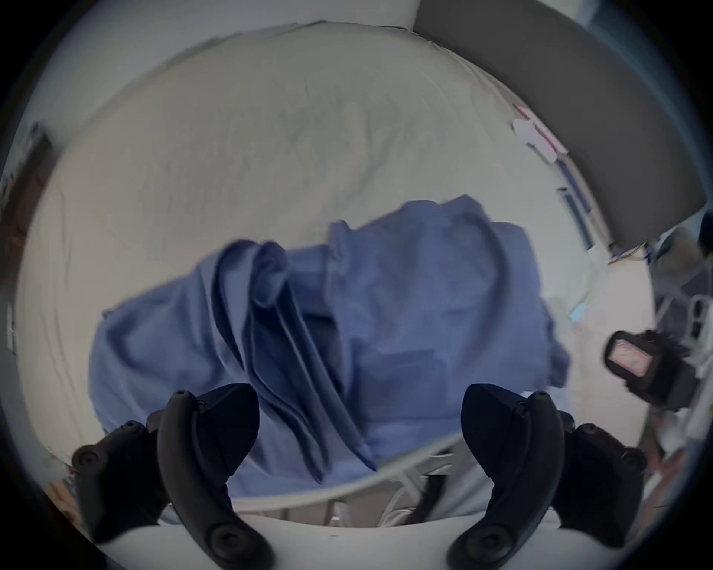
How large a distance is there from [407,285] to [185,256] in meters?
0.149

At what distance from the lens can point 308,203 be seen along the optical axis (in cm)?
13.5

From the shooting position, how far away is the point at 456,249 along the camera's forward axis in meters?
0.151

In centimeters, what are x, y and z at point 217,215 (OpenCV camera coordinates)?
(-9.5, -4.8, 11.9)

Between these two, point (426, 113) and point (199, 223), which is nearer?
point (199, 223)

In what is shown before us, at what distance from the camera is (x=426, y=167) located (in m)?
0.172

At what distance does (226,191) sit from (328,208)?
0.076 metres

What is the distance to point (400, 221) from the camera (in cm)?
14.9

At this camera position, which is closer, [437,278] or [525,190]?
[437,278]

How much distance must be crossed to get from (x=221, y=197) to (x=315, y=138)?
9.1cm

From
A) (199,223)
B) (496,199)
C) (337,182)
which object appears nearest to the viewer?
(199,223)

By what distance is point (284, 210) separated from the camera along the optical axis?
0.131 m

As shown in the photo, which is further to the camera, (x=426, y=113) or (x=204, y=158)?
(x=426, y=113)

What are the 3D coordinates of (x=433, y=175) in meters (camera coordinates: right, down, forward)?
(0.072, -0.103, 0.172)

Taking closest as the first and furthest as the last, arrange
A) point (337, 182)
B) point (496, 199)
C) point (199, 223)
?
point (199, 223) → point (337, 182) → point (496, 199)

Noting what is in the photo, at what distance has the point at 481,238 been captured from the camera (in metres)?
0.158

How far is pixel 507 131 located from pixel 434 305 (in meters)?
0.426

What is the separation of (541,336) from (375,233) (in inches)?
7.29

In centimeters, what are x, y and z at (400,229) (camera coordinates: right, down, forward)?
(3.2, -4.1, 14.7)

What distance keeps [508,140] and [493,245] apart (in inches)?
11.92

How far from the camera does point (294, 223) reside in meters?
0.131

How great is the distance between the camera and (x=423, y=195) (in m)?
0.162

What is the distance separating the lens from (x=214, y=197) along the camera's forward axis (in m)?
0.120
